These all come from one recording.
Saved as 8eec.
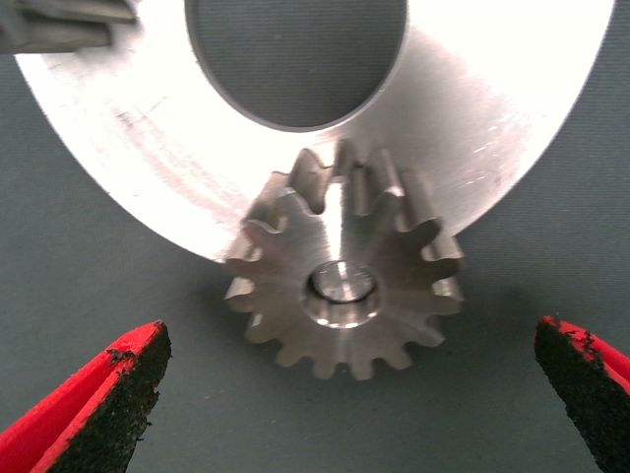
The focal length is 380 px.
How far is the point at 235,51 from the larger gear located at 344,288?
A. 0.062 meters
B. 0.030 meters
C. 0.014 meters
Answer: A
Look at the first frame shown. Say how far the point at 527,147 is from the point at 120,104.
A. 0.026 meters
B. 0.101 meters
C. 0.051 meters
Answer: B
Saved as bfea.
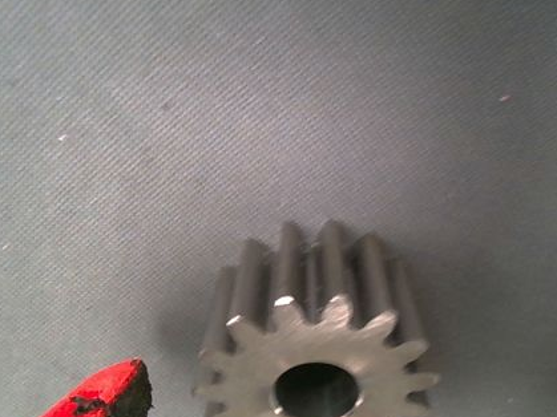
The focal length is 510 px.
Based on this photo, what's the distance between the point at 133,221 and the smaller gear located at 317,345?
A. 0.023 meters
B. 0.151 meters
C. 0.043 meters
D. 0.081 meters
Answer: C
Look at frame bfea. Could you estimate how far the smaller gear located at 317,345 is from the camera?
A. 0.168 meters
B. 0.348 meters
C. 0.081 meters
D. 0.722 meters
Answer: C
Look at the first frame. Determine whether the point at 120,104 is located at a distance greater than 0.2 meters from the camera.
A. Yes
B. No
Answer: B
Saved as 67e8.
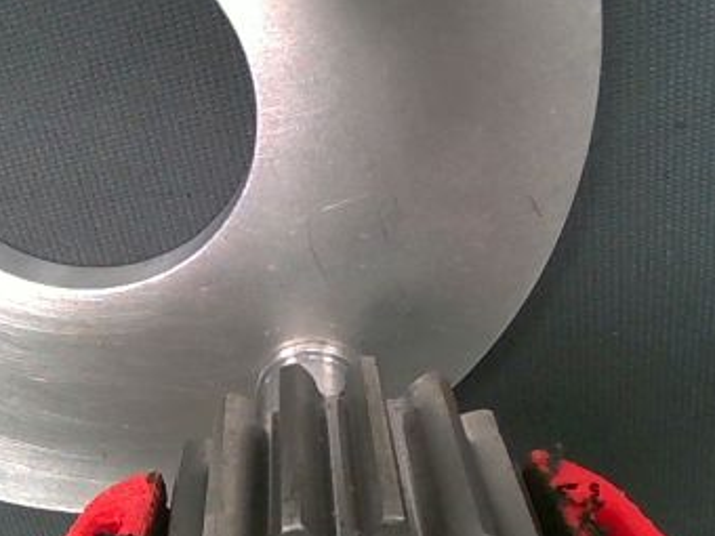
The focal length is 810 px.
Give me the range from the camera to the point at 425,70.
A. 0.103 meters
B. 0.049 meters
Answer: A
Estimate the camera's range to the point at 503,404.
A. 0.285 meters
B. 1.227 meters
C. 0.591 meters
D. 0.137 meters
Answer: D
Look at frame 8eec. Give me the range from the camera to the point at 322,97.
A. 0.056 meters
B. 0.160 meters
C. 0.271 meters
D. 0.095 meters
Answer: D
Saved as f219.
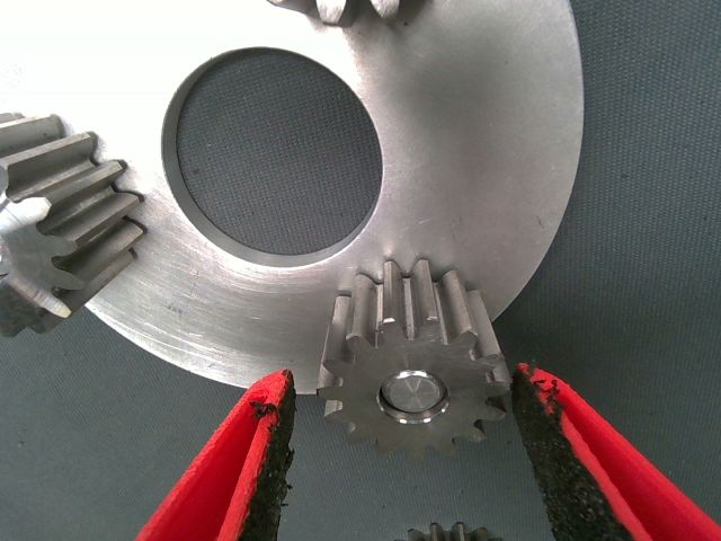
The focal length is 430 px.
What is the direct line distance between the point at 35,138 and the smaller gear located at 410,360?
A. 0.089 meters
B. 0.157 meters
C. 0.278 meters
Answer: A
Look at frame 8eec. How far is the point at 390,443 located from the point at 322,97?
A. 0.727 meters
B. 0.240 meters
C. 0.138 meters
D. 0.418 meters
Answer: C
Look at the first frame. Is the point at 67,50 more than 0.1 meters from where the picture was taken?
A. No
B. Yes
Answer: A
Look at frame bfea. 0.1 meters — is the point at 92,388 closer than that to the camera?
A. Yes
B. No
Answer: A
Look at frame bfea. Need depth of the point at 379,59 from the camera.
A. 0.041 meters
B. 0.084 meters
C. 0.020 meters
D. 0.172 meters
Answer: B
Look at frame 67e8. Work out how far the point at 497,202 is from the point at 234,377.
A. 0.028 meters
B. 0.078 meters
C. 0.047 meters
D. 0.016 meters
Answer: C
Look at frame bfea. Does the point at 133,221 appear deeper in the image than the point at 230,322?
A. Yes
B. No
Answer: A
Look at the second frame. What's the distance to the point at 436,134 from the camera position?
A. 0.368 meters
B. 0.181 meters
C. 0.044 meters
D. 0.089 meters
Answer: D
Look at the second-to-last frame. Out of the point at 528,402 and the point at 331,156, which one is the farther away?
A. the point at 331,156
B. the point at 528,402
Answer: B
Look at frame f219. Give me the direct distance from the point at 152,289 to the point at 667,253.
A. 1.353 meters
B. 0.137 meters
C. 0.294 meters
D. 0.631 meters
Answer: B
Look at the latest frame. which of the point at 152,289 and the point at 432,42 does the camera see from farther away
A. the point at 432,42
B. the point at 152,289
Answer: B
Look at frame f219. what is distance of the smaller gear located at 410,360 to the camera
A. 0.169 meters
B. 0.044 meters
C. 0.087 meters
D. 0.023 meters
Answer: C
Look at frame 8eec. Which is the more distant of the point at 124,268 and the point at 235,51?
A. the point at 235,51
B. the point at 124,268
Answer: B
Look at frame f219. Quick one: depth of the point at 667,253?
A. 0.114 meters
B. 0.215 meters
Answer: A
